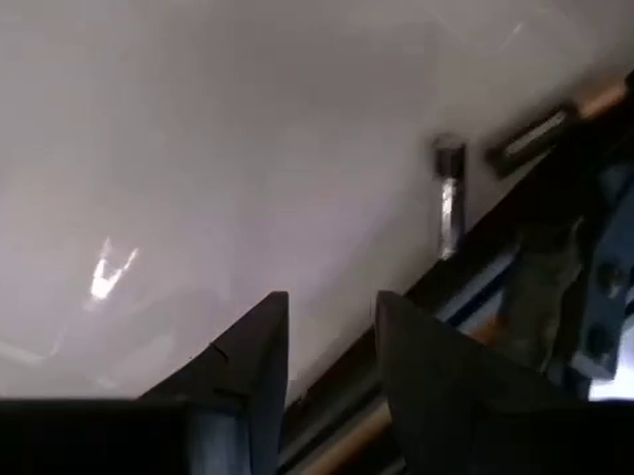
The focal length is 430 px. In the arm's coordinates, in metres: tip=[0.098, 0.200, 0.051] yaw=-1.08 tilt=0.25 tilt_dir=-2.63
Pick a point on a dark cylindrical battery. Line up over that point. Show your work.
Dark cylindrical battery: pixel (448, 145)
Spot straight below the gripper: (323, 195)
Offset right in the picture ≈ 0.043 m
Offset up in the picture ≈ 0.019 m
Picture right, in the arm's axes = (cos(yaw), sin(yaw)) = (cos(-1.08), sin(-1.08)) = (0.471, -0.882)
Picture up, in the arm's axes = (-sin(yaw), cos(yaw)) = (0.882, 0.471)
Move = offset right × picture right + offset up × picture up = 0.043 × (0.471, -0.882) + 0.019 × (0.882, 0.471) = (0.037, -0.029) m
New position = tip + move = (0.098, 0.200) + (0.037, -0.029) = (0.135, 0.171) m
Distance to move = √(0.037² + (-0.029)²) = 0.047 m
Lined up before the move (within 0.02 m)? 0.047 ≥ 0.02, so no
